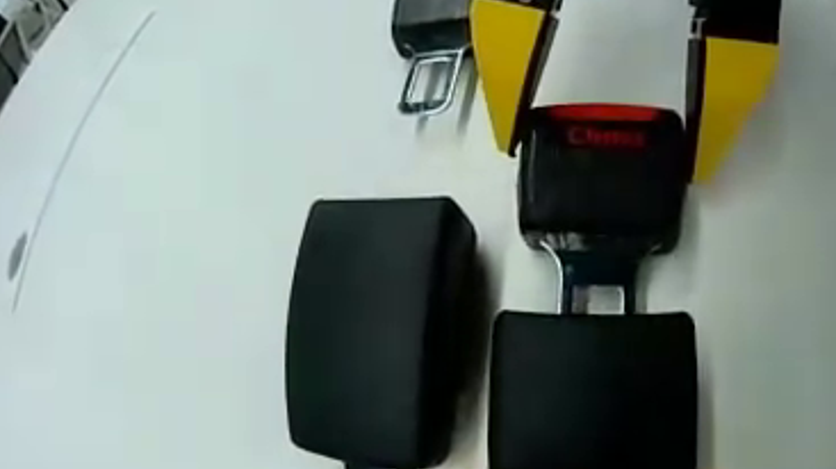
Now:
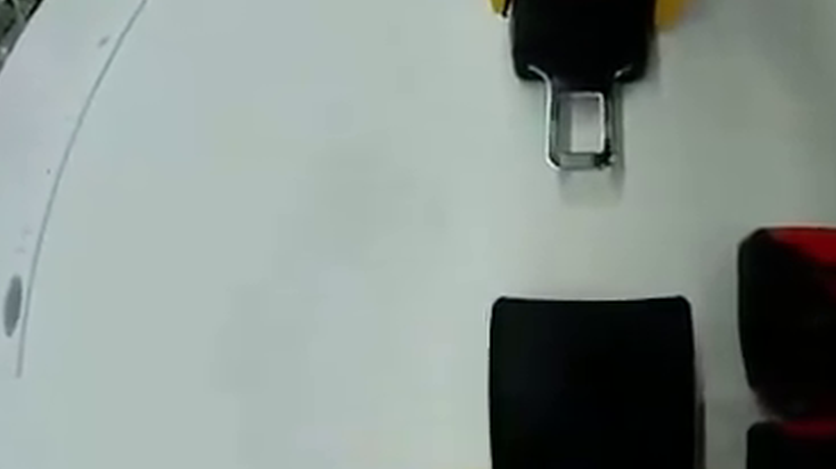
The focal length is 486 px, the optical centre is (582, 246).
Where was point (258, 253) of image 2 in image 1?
[197, 192]
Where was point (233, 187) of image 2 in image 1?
[190, 146]
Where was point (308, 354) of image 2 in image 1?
[213, 264]
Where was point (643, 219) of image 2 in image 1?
[474, 159]
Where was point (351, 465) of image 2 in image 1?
[224, 352]
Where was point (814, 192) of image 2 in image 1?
hidden
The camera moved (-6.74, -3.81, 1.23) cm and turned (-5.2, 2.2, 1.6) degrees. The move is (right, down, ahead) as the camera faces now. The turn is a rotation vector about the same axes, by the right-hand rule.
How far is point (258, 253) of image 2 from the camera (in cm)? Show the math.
In image 1: (197, 192)
Lens distortion: too large to triangulate
Estimated depth ~ 15.1 cm
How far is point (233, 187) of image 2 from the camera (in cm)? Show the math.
In image 1: (190, 146)
Lens distortion: too large to triangulate
Estimated depth ~ 15.9 cm
